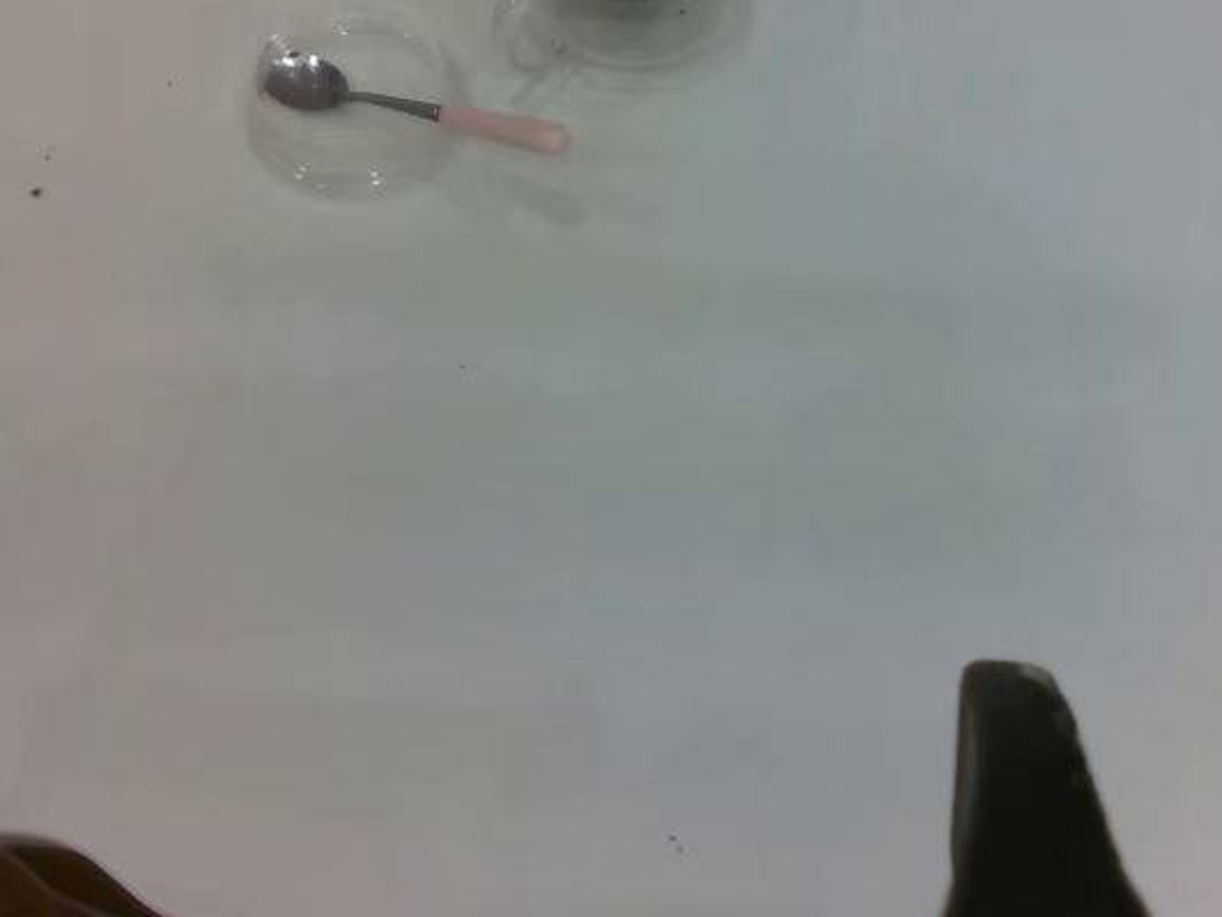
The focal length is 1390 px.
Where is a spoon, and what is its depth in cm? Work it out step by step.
Pixel: (308, 83)
Endpoints: (266, 73), (569, 140)
Span in pixels = √((569 - 266)² + (140 - 73)²) = 310 px
True span ≈ 12.8 cm
Depth = focal length × true span / span in pixels = 1390 × 12.8 / 310 = 57.4 cm
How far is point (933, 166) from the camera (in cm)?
57.1
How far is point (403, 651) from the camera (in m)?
0.47
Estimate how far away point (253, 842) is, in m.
0.43
